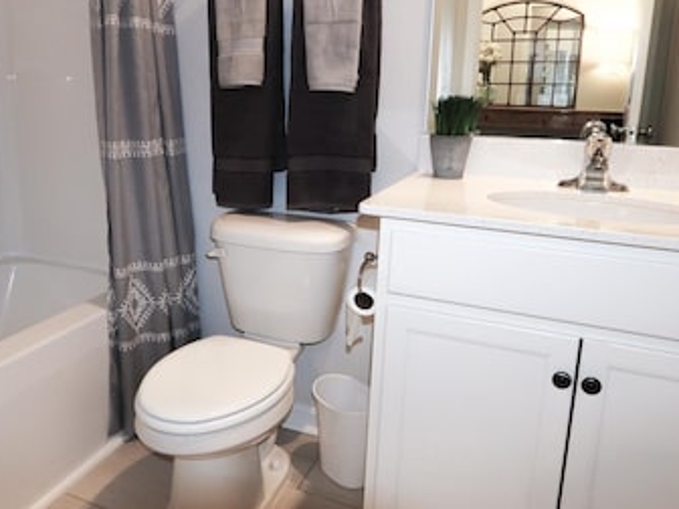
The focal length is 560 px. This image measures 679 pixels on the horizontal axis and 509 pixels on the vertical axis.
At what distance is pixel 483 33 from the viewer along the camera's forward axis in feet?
5.12

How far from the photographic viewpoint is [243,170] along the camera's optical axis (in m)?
1.66

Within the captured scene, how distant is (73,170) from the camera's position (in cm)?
201

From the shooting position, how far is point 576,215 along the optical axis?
1.43 m

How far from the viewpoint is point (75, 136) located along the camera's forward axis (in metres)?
1.97

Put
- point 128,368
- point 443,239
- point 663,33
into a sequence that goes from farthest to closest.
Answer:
point 128,368
point 663,33
point 443,239

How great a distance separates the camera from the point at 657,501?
1.19 meters

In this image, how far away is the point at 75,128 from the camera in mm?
1957

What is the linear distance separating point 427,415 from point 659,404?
0.42 metres

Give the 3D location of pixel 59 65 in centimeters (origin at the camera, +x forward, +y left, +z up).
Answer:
(190, 104, 70)

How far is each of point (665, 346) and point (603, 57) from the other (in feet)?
2.55

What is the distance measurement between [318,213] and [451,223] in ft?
2.17

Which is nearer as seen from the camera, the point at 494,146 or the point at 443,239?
the point at 443,239

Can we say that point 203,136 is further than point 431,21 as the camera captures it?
Yes

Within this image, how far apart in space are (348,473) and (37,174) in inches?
62.0

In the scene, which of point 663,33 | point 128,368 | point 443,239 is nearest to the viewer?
point 443,239

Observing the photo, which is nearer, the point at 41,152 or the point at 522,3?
the point at 522,3

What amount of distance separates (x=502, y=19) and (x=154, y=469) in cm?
166

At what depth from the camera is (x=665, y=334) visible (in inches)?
43.7

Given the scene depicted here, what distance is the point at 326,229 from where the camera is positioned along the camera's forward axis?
1.59m

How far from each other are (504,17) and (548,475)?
1118 millimetres

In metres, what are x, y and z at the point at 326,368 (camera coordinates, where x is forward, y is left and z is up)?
(1.93, 0.06, -0.37)

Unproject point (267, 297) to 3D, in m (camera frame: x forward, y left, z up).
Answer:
(1.63, 0.22, -0.12)
